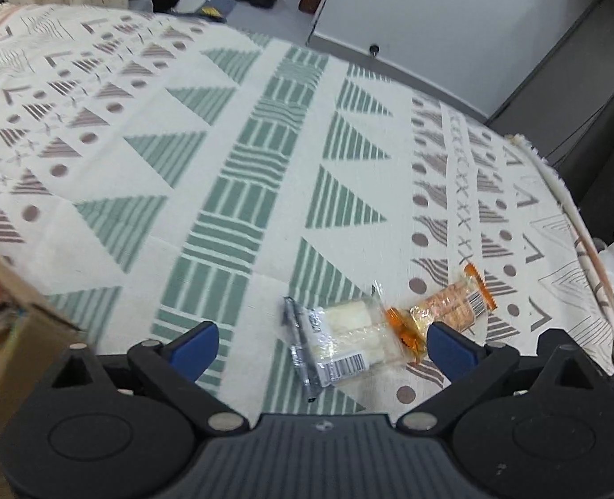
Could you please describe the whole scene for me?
Two small packets lie next to each other on a pale cloth printed with green triangles, green bars and rows of brown shapes. Dark, rounded gripper parts fill the lower edge of the view, and part of a brown box-like object shows at the lower left. The cloth ends towards the top right, where a plain grey area begins.

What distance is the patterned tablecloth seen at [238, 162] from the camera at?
10.9 inches

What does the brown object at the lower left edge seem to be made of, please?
It looks like cardboard.

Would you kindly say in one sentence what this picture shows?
It shows a black gripper near two small wrapped packets on a cloth with a green and brown geometric print.

